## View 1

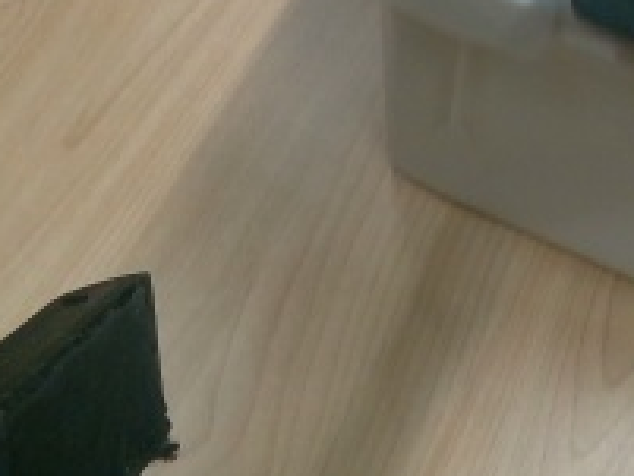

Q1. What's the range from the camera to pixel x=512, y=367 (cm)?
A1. 24 cm

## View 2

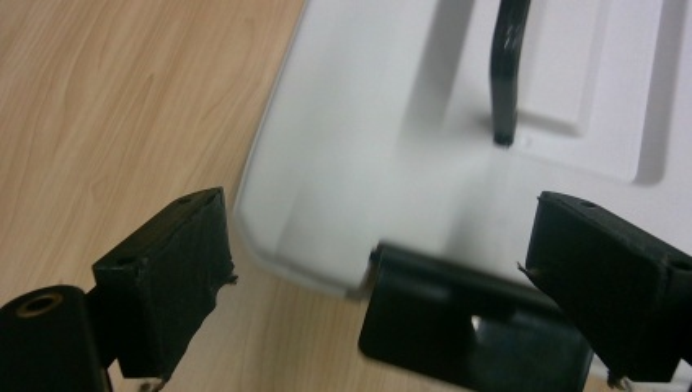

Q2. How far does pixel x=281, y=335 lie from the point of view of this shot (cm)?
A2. 25 cm

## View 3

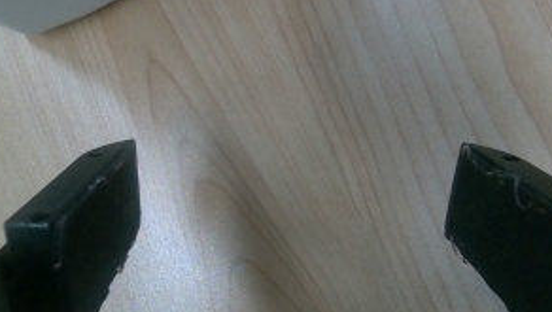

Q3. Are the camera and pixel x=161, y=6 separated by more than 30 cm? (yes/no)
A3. no

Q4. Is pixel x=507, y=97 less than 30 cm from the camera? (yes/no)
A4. yes

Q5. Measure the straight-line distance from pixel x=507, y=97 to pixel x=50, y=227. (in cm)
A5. 14 cm

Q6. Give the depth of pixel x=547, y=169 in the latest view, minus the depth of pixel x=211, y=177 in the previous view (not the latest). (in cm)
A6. -13 cm

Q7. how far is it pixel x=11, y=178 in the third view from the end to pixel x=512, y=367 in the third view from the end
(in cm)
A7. 20 cm

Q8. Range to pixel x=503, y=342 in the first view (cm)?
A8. 24 cm

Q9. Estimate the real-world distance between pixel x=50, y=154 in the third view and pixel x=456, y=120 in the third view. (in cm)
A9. 14 cm

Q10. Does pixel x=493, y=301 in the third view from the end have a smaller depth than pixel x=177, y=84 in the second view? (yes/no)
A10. yes

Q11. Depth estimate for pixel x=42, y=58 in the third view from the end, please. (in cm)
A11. 30 cm

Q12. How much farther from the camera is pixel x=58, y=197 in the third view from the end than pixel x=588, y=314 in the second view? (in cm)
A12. 20 cm

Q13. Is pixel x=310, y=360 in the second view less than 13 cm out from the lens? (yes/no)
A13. no

